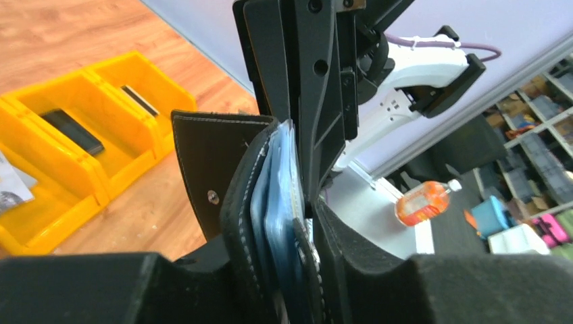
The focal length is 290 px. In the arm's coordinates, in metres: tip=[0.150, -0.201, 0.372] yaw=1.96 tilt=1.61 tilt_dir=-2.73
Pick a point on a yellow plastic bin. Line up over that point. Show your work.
Yellow plastic bin: pixel (40, 222)
Where the gripper would land: below the image
Error right in the image ≈ -0.159 m
Error up in the image ≈ 0.107 m
Image right, in the arm's axes = (cos(yaw), sin(yaw)) = (cos(1.96), sin(1.96)) = (-0.379, 0.925)
Image up, in the arm's axes = (-sin(yaw), cos(yaw)) = (-0.925, -0.379)
Move = error right × image right + error up × image up = -0.159 × (-0.379, 0.925) + 0.107 × (-0.925, -0.379) = (-0.039, -0.188) m
Target = tip + move = (0.150, -0.201) + (-0.039, -0.188) = (0.111, -0.389) m
Length of the move = √((-0.039)² + (-0.188)²) = 0.192 m
Lined up before moving (within 0.02 m)? 0.192 ≥ 0.02, so no
